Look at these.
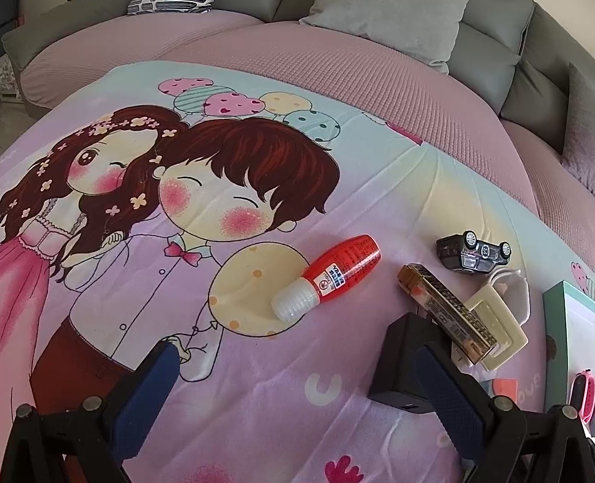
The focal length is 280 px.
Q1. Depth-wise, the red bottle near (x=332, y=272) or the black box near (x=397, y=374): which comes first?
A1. The black box, I think.

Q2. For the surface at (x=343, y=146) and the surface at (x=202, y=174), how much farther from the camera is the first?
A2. The gap is 2.1 inches.

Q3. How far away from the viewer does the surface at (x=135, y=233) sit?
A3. I'd say 6.8 inches.

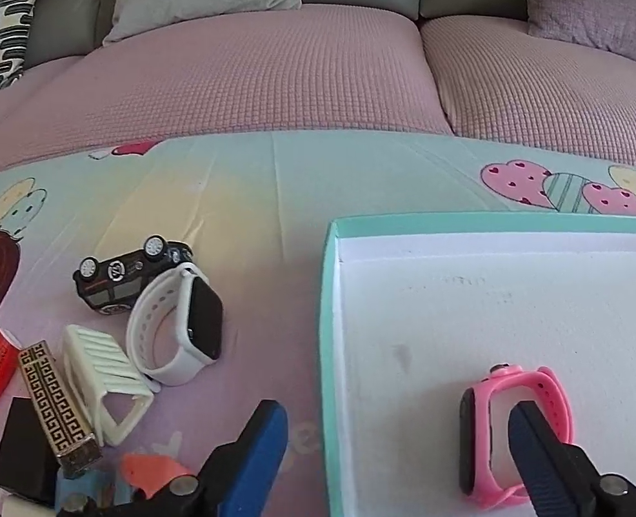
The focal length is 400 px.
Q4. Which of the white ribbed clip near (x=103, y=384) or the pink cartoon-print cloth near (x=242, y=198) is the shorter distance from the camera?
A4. The white ribbed clip, by the look of it.

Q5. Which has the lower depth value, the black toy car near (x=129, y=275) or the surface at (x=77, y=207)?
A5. The black toy car near (x=129, y=275), it seems.

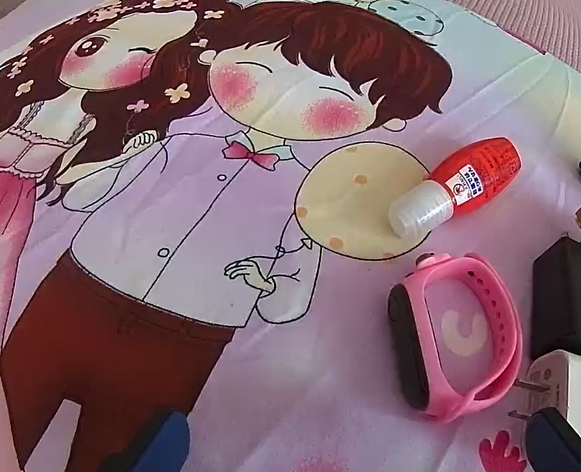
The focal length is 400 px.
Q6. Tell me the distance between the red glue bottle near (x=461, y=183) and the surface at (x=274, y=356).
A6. It comes to 4.1 inches.

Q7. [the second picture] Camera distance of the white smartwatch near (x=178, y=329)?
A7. Depth: 6.7 inches.

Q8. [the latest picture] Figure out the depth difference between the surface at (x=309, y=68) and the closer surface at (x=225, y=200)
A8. 1.7 inches more distance.

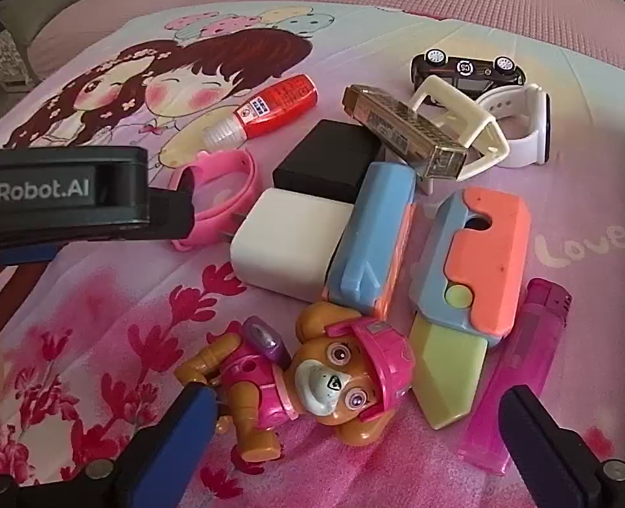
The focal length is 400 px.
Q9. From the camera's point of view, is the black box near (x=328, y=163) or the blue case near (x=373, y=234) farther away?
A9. the black box

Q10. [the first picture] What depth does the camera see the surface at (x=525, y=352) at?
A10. I'd say 6.7 inches.

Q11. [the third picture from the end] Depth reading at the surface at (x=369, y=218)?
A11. 7.8 inches, roughly.

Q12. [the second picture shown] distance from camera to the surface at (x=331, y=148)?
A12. I'd estimate 11.8 inches.

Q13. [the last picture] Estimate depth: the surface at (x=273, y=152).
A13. Somewhere near 9.0 inches.

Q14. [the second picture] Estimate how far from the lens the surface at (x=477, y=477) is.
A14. Estimated at 4.8 inches.

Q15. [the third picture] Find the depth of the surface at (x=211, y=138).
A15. Its depth is about 7.2 inches.

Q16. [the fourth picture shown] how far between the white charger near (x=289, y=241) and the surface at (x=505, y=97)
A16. 6.4 inches or so.

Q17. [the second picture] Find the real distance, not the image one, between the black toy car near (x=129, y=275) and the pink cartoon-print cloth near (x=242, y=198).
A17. I get 3.8 inches.

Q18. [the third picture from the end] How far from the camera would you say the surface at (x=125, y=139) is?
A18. 14.8 inches from the camera.

